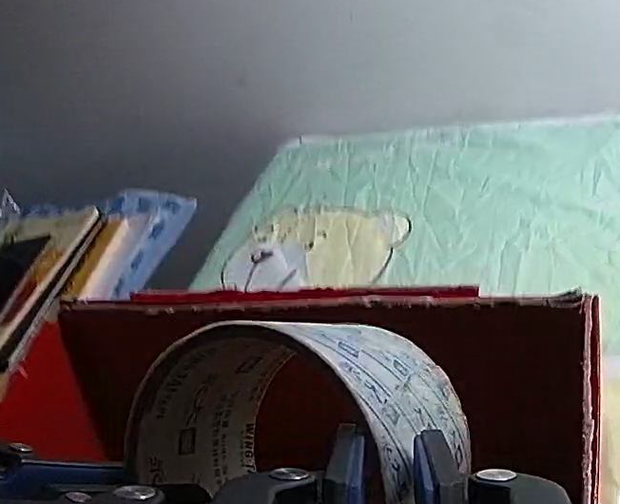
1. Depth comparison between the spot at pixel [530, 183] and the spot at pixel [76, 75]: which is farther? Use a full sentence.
Measured from the camera, the farther of the spot at pixel [530, 183] and the spot at pixel [76, 75] is the spot at pixel [76, 75].
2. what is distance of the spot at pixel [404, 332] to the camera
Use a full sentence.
Looking through the camera, the spot at pixel [404, 332] is about 284 millimeters away.
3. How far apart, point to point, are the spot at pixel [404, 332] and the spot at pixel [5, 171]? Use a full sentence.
The distance of the spot at pixel [404, 332] from the spot at pixel [5, 171] is about 686 millimeters.
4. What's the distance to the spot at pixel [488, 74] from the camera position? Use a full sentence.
The spot at pixel [488, 74] has a depth from the camera of 587 millimeters.
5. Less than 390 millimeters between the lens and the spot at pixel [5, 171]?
No.
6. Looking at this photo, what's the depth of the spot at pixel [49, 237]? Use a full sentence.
The distance from the camera to the spot at pixel [49, 237] is 608 millimeters.
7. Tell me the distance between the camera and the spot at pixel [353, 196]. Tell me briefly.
The depth of the spot at pixel [353, 196] is 568 millimeters.
